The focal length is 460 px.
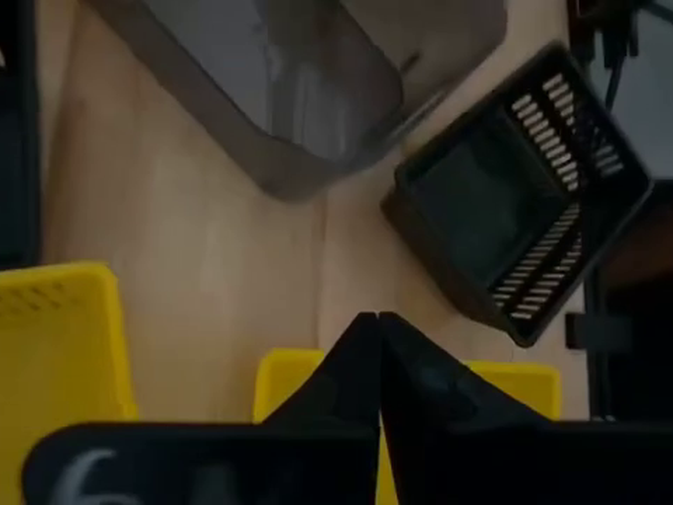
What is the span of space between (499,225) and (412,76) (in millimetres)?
117

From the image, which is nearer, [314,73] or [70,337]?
[70,337]

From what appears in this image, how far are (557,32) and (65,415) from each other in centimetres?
42.3

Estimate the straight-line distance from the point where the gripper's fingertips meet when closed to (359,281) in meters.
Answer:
0.158

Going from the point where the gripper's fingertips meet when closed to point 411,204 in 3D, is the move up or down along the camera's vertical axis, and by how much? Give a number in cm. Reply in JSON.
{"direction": "up", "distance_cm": 4.6}

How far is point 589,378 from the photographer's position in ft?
1.079

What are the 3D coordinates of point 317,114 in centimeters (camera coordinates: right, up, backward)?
(-1.1, 8.3, -27.4)

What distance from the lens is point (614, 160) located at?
12.16 inches

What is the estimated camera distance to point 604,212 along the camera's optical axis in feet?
1.004

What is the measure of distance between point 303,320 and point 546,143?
0.729 ft

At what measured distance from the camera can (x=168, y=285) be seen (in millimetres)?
230

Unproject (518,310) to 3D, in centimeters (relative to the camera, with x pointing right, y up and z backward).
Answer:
(10.9, -3.5, -27.2)

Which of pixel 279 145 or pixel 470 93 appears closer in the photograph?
pixel 279 145

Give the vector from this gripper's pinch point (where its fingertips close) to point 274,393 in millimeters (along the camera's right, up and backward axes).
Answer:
(-42, -51, -118)

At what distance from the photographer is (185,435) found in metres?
0.034

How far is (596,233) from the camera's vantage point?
29.7 centimetres

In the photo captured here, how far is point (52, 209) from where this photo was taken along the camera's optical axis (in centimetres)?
21.4

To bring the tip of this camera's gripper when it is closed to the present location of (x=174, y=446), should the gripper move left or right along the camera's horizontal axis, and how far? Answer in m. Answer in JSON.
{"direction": "left", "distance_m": 0.023}

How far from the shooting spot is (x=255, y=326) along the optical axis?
0.241 m

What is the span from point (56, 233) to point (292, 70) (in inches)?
6.16

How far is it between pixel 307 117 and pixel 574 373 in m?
0.256

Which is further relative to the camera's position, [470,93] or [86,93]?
[470,93]

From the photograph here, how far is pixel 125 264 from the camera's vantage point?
22.2 centimetres

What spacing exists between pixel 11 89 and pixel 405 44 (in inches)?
9.06

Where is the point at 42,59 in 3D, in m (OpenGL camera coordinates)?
(-0.144, 0.094, -0.221)
